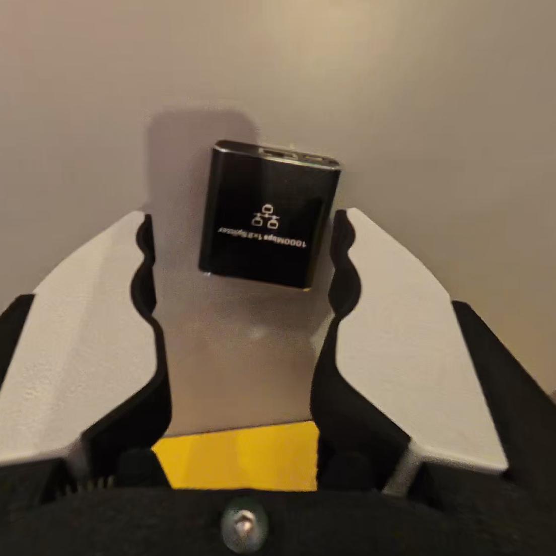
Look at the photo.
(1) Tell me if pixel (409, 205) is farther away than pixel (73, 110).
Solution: Yes.
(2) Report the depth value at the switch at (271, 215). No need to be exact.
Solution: ~7 in.
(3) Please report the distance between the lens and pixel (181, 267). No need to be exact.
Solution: ~8 in.
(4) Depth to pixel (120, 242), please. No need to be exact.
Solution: ~4 in.
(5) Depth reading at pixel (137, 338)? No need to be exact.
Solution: ~3 in.
